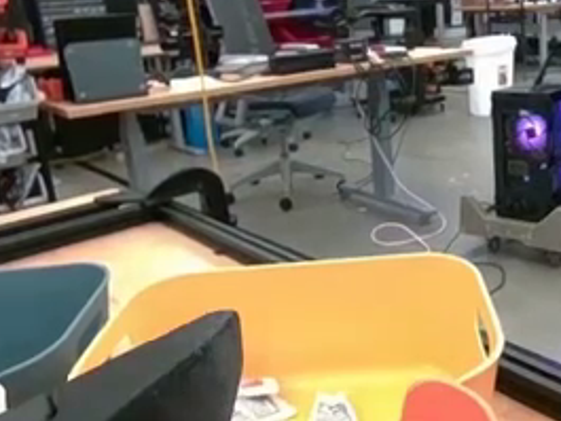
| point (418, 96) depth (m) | 4.1 |
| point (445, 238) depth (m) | 2.5 |
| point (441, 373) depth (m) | 0.4 |
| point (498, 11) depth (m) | 3.9 |
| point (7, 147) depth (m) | 2.3 |
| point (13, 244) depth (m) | 0.8 |
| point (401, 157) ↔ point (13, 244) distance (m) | 3.1 |
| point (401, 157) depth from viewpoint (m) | 3.7 |
